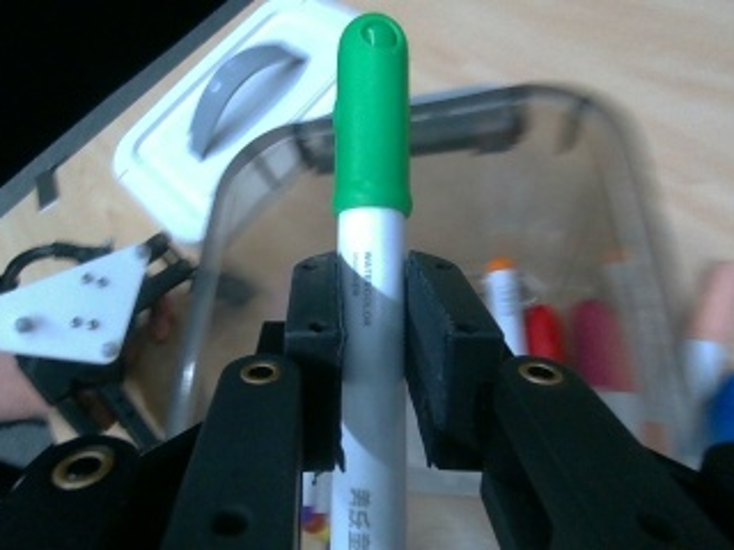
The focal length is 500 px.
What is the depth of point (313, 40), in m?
0.43
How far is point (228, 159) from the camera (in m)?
0.41
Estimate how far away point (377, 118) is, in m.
0.10
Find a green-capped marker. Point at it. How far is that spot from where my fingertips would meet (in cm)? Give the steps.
Where the fingertips would meet: at (362, 303), depth ≈ 11.2 cm
Green-capped marker: at (372, 113), depth ≈ 10.3 cm
Forward = object depth - fingertip depth = 10.3 - 11.2 = -0.9 cm
Right of the fingertips ≈ 0.2 cm
Down from the fingertips ≈ -4.0 cm
Straight-line distance = √(forward² + right² + down²) = √((-0.9)² + 0.2² + (-4.0)²) = 4.1 cm
